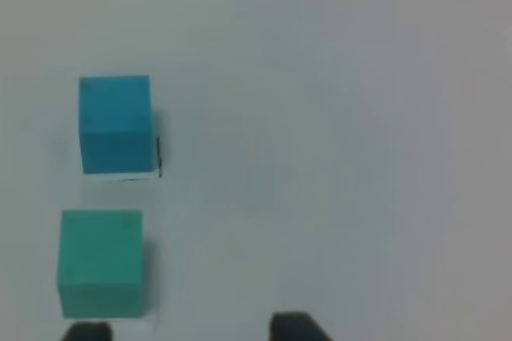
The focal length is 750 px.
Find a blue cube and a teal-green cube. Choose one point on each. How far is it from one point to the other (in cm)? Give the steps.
Blue cube: pixel (116, 125), depth ≈ 40.9 cm
Teal-green cube: pixel (100, 268), depth ≈ 36.0 cm
Gap in the image plane ≈ 7.1 cm
Depth gap = 40.9 - 36.0 = 4.9 cm
Distance = sqrt(gap in the image plane^2 + depth gap^2) = sqrt(7.1^2 + 4.9^2) = 8.6 cm
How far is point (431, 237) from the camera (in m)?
0.420
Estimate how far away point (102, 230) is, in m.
0.371
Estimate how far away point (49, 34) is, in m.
0.512
